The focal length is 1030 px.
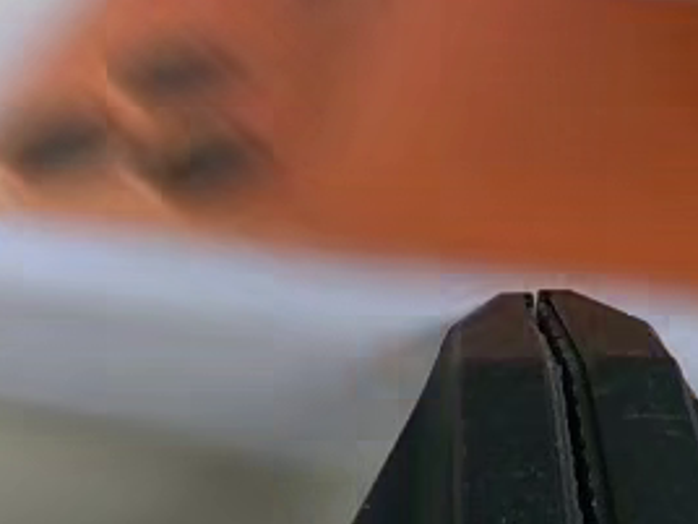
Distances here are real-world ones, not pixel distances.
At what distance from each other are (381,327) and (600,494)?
0.044 meters

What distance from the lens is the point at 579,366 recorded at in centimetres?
7.5

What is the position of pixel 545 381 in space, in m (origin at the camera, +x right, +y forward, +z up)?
(0.014, 0.073, -0.009)

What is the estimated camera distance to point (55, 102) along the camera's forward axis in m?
0.131

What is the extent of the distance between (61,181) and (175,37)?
0.029 metres

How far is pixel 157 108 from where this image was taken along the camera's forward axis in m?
0.130

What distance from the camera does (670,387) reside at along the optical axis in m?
0.071

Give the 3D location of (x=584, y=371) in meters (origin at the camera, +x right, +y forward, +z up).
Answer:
(0.017, 0.073, -0.008)

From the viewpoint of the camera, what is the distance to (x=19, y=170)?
0.124m

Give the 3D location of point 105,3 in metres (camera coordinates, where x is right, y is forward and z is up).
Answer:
(-0.033, 0.145, 0.036)

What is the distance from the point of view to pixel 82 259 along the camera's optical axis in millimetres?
116

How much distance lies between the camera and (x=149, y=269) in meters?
0.114

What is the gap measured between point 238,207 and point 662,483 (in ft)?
0.216

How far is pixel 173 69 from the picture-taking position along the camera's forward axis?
0.135 meters

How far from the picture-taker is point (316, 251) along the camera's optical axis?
0.367 ft
